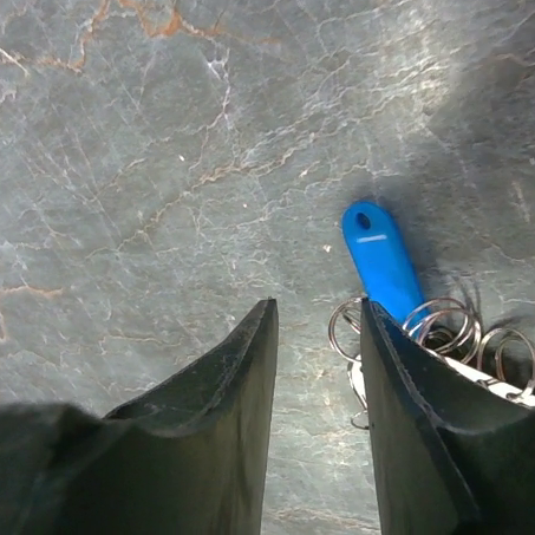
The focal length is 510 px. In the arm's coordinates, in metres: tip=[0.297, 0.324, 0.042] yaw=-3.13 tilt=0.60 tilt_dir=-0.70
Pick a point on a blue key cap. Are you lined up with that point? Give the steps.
Blue key cap: pixel (382, 258)
Where the gripper would land if it went straight down: (358, 265)
Error right in the picture ≈ 0.011 m
Error up in the picture ≈ 0.011 m
Picture right, in the arm's axes = (cos(yaw), sin(yaw)) = (cos(-3.13), sin(-3.13)) = (-1.000, -0.012)
Picture up, in the arm's axes = (-sin(yaw), cos(yaw)) = (0.012, -1.000)
Move = error right × picture right + error up × picture up = 0.011 × (-1.000, -0.012) + 0.011 × (0.012, -1.000) = (-0.011, -0.011) m
Goal = tip + move = (0.297, 0.324) + (-0.011, -0.011) = (0.286, 0.313) m
Distance to move = √((-0.011)² + (-0.011)²) = 0.016 m
Lined up (within 0.02 m)? 0.016 < 0.02, so yes
